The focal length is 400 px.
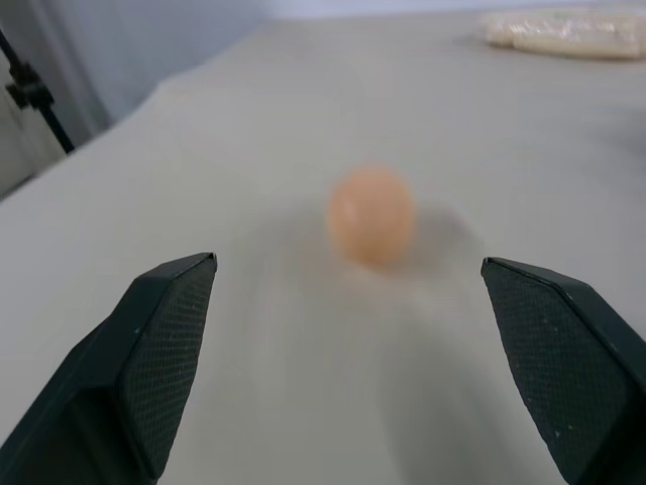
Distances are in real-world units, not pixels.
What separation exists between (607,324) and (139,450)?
78mm

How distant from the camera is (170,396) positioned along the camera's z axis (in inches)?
2.85

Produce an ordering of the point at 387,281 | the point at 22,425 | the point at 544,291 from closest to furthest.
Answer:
the point at 22,425 → the point at 544,291 → the point at 387,281

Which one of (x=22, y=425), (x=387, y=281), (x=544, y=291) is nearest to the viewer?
(x=22, y=425)

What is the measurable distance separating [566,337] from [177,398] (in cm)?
7.2

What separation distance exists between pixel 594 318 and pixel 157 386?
7.4 cm

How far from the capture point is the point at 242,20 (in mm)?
835

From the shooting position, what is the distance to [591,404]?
0.063 metres

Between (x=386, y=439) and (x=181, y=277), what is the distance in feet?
0.224

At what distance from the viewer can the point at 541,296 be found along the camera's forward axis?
0.250ft

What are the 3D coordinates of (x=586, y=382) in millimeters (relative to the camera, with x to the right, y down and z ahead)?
(43, 23, 64)

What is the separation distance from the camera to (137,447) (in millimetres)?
62

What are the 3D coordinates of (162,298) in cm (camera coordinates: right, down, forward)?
(-2.8, 1.0, 7.0)

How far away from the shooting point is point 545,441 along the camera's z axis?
0.241 feet

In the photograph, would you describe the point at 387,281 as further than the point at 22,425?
Yes

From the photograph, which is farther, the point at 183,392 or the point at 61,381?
the point at 183,392

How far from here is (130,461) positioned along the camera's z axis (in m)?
0.063

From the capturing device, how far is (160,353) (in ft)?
0.225

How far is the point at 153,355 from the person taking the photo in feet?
0.215

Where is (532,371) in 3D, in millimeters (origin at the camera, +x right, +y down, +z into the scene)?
(42, 25, 79)

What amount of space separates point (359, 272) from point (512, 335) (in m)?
0.087
